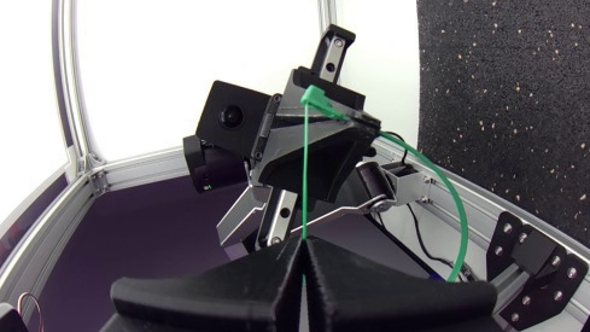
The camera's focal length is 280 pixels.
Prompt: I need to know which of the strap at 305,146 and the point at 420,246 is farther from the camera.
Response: The point at 420,246 lies farther out.

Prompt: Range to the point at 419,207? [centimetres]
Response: That's 52.8 centimetres.

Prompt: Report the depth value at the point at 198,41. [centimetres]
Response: Somewhere near 64.8 centimetres.

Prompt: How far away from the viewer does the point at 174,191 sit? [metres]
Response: Approximately 2.647 metres.

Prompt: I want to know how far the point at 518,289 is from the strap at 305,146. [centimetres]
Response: Looks like 28.5 centimetres.

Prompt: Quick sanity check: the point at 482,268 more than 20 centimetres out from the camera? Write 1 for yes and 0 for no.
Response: 1

